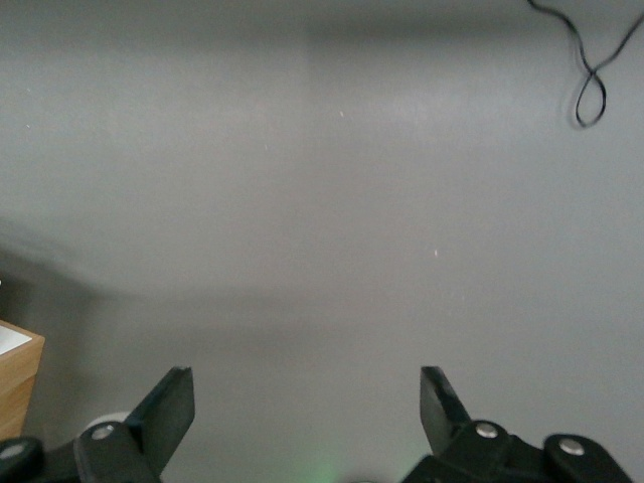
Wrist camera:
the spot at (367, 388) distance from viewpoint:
66.1cm
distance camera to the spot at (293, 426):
68.5cm
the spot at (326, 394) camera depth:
66.9cm
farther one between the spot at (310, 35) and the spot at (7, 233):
the spot at (7, 233)
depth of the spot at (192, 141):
61.0cm
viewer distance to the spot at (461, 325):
62.7cm
